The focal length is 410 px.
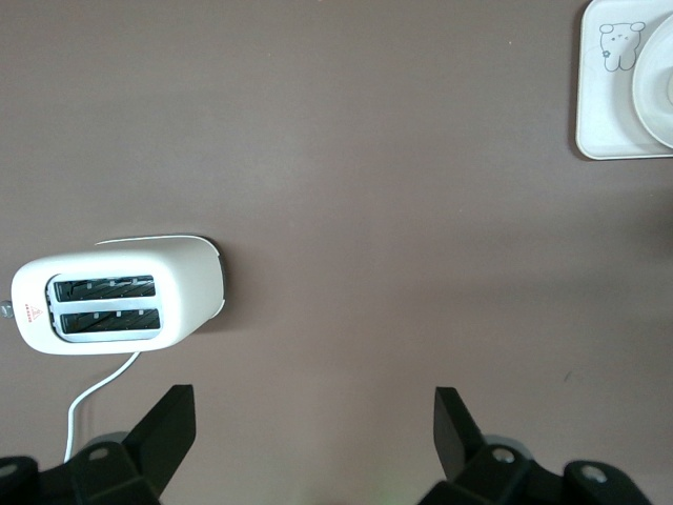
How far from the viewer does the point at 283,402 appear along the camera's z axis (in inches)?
26.50

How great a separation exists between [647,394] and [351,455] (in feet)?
1.581

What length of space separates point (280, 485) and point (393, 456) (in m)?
0.203

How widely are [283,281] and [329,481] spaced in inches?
13.96

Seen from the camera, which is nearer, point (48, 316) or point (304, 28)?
point (48, 316)

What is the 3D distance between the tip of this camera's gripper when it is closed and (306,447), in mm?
581

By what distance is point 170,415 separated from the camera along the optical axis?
5.08 inches

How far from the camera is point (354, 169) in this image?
1.996ft

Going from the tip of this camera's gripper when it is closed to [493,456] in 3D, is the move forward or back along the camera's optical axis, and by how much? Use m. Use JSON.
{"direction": "back", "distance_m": 0.059}

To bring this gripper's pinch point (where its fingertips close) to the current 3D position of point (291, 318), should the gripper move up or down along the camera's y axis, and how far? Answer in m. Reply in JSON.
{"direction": "down", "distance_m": 0.035}

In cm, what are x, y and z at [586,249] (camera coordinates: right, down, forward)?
(37.1, -1.1, 60.9)

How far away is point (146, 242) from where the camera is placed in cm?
58.7

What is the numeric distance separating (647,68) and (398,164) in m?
0.364

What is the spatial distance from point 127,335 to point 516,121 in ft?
1.978

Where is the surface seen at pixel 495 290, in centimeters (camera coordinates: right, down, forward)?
(24.0, 5.2, 62.6)

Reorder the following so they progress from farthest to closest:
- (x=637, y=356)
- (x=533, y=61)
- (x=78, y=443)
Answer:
(x=78, y=443)
(x=637, y=356)
(x=533, y=61)

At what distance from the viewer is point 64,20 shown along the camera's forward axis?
1.959 ft

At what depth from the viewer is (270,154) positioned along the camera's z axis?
2.005 ft

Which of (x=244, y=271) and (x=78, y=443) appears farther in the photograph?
(x=78, y=443)

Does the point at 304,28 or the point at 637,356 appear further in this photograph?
the point at 637,356

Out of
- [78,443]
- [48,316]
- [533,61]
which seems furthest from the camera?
[78,443]

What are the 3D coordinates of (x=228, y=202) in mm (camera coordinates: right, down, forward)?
(-171, -84, 626)

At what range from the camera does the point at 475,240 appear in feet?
2.019

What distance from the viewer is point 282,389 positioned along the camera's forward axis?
670 millimetres

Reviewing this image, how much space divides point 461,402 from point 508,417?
60.7cm

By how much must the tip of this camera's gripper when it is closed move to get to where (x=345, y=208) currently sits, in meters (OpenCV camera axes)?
(0.019, -0.135, 0.454)

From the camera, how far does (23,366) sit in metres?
0.687
